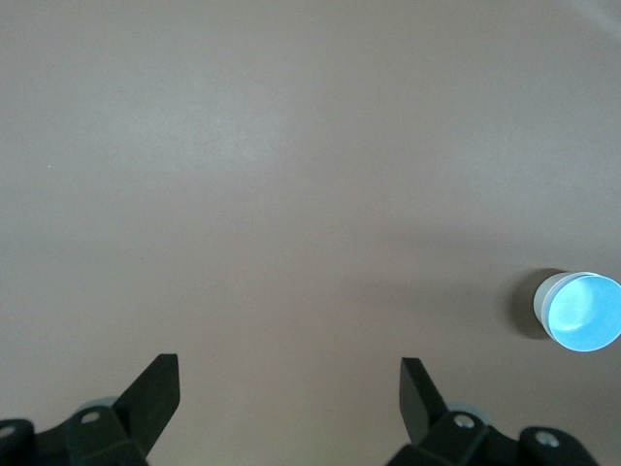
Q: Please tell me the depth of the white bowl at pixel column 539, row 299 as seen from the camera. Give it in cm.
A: 58.7 cm
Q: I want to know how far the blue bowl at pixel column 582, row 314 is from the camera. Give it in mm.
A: 585 mm
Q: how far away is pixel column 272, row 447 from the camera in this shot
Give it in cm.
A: 67.0 cm
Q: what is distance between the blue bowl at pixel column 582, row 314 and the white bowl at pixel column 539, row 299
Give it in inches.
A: 2.8 in
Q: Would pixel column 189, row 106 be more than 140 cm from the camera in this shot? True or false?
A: false
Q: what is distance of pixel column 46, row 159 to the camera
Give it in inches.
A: 24.0 in
